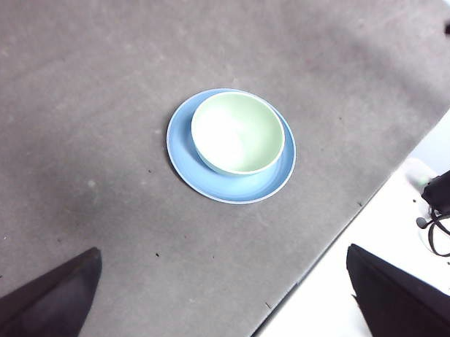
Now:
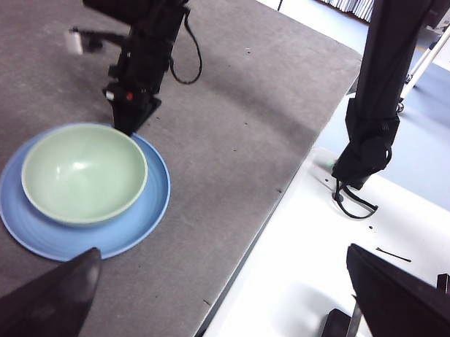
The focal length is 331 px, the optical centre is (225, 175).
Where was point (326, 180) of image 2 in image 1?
[414, 201]
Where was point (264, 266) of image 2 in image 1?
[328, 281]
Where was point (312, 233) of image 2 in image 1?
[383, 257]
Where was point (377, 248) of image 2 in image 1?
[449, 288]
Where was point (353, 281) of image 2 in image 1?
on the gripper
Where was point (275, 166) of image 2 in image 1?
[361, 175]
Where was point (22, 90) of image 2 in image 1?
[127, 51]
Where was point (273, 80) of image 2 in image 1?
[382, 66]
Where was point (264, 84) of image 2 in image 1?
[370, 70]
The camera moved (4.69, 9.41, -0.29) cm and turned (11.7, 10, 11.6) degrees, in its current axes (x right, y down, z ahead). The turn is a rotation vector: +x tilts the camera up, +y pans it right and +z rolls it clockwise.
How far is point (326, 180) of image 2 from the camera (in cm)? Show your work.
Same point in image 1: (414, 201)
Lens distortion: small
Without the rotation = (414, 201) rotated by (-11.7, -10, -11.6) degrees = (355, 234)
Shift in y = 234 − 180 = 54 px
Pixels from centre = 234 − 175 = 59 px
Depth = (focal length × move down − pixels from centre × move ahead) ÷ shift = (331 × 9.41 − 59 × (-0.29)) ÷ 54 = (3114.71 − (-17.11)) ÷ 54 = 3131.82 ÷ 54 = 58.0 cm
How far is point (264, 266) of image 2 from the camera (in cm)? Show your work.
Same point in image 1: (328, 281)
Lens distortion: small
Without the rotation = (328, 281) rotated by (-11.7, -10, -11.6) degrees = (300, 336)
Shift in y = 336 − 266 = 70 px
Pixels from centre = 336 − 175 = 161 px
Depth = (focal length × move down − pixels from centre × move ahead) ÷ shift = (331 × 9.41 − 161 × (-0.29)) ÷ 70 = (3114.71 − (-46.69)) ÷ 70 = 3161.4 ÷ 70 = 45.2 cm
